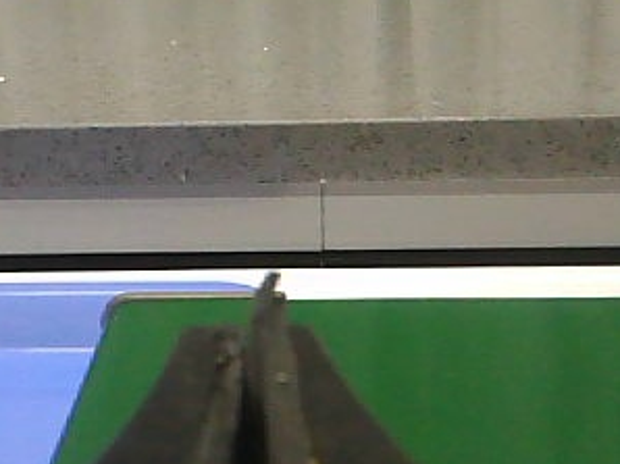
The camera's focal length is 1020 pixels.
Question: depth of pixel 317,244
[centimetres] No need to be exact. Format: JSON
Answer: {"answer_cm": 65}

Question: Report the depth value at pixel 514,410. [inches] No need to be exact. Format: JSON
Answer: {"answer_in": 15}

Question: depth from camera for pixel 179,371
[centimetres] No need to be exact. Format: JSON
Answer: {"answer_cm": 11}

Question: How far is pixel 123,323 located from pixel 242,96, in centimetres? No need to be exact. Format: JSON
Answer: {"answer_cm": 26}

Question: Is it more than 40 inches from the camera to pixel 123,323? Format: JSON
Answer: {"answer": false}

